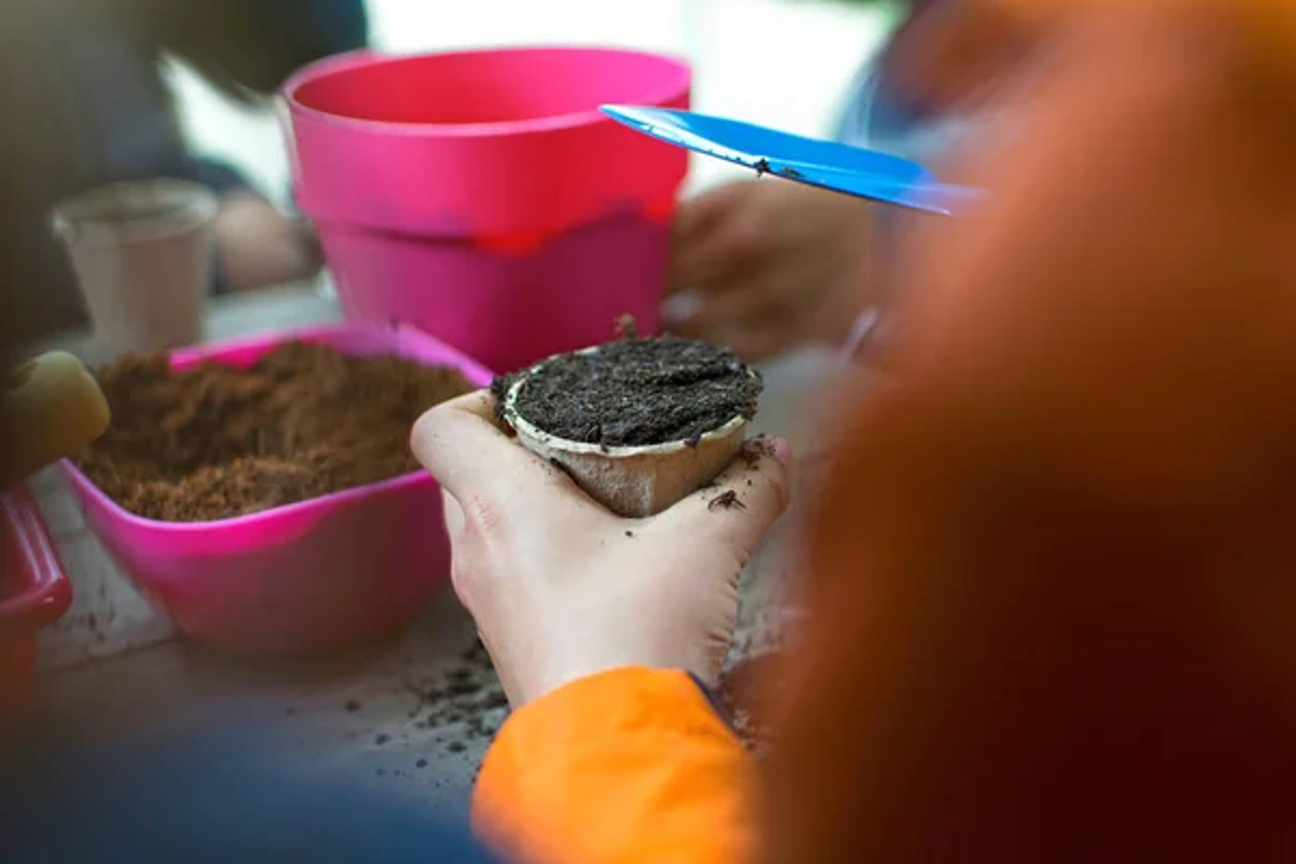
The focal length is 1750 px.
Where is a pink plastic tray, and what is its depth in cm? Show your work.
Location: (292, 545)
Opposite edges: (163, 605), (487, 381)
Size in pixels = √((487 − 163)² + (605 − 381)²) = 394 px
True size ≈ 11.2 cm
Distance from the camera = focal length × true size ÷ size in pixels = 1750 × 11.2 ÷ 394 = 49.7 cm
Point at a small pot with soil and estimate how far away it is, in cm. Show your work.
Location: (633, 417)
Opposite edges: (504, 417), (754, 415)
Size in pixels = √((754 − 504)² + (417 − 415)²) = 250 px
True size ≈ 6.3 cm
Distance from the camera = focal length × true size ÷ size in pixels = 1750 × 6.3 ÷ 250 = 44.1 cm
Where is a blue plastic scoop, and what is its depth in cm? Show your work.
Location: (798, 158)
Opposite edges: (603, 106), (970, 197)
Size in pixels = √((970 − 603)² + (197 − 106)²) = 378 px
True size ≈ 9.2 cm
Distance from the camera = focal length × true size ÷ size in pixels = 1750 × 9.2 ÷ 378 = 42.6 cm
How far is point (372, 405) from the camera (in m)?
0.551
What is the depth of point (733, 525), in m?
0.427
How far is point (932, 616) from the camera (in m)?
0.332
